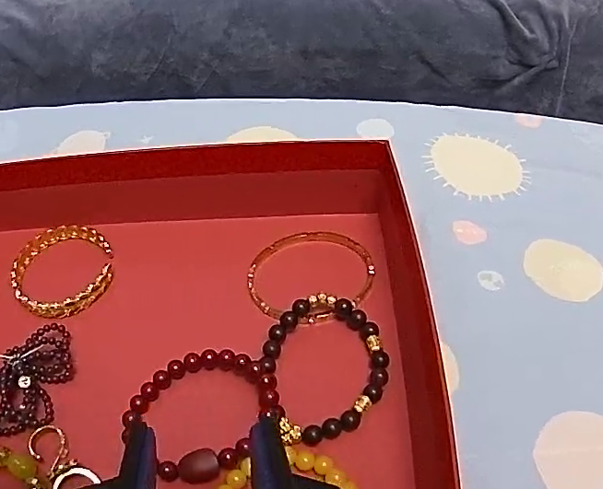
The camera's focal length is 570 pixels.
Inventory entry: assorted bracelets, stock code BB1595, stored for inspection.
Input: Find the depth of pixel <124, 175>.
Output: Around 285 mm
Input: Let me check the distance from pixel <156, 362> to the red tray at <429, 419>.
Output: Around 122 mm
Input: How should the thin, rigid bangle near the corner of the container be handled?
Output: It should be grasped gently by its rim and lifted slowly, so that it is not bent and does not catch on the neighbouring beads.
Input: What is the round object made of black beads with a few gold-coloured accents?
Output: It is a beaded bracelet.
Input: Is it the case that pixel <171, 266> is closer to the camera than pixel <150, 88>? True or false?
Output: True
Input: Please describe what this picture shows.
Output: The picture shows several bracelets and other pieces of jewellery in an open red container on a light blue patterned surface, with dark grey fabric behind it and the dark tips of a gripper at the lower edge.
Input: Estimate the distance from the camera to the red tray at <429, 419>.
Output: Around 194 mm
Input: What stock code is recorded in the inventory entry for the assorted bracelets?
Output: The recorded stock code is BB1595.
